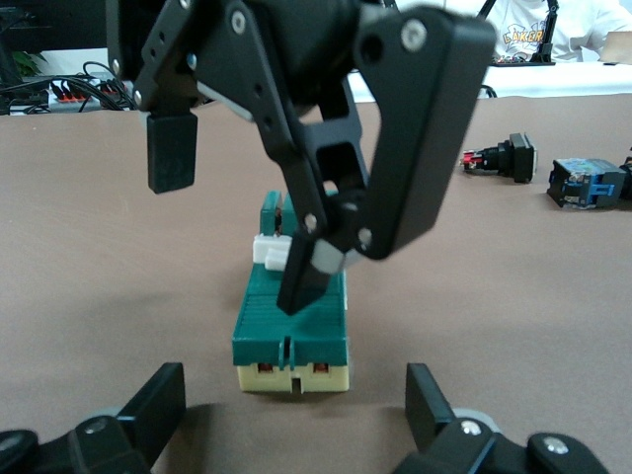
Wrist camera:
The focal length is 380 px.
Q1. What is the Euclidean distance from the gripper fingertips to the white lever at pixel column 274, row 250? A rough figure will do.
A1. 0.06 m

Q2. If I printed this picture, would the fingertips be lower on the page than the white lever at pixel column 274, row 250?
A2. yes

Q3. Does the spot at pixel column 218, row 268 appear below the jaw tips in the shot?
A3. no

